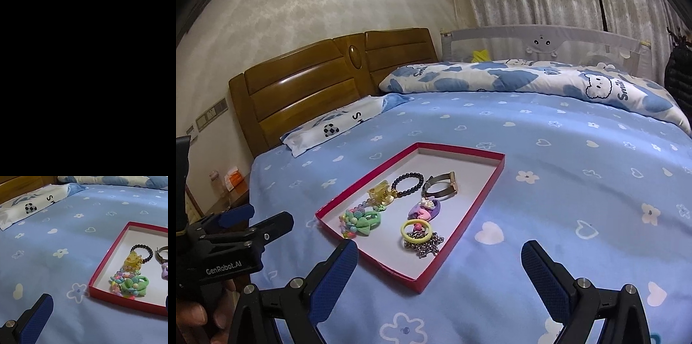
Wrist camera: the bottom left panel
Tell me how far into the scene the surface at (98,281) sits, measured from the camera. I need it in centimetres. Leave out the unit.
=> 26
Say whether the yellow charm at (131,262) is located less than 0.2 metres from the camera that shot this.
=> No.
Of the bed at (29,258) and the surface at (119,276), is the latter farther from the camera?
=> No.
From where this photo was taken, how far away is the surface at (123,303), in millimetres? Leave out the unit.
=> 206
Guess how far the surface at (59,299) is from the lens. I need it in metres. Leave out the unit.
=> 0.25
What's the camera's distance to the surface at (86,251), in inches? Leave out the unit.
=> 14
